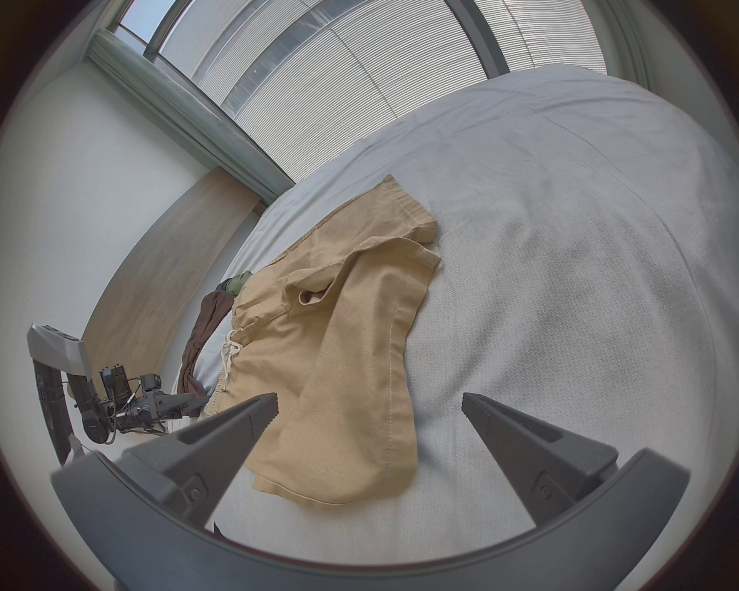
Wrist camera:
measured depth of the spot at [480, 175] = 21.9 cm
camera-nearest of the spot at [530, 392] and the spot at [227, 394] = The spot at [530, 392]
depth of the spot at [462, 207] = 20.7 cm
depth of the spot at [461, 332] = 14.5 cm
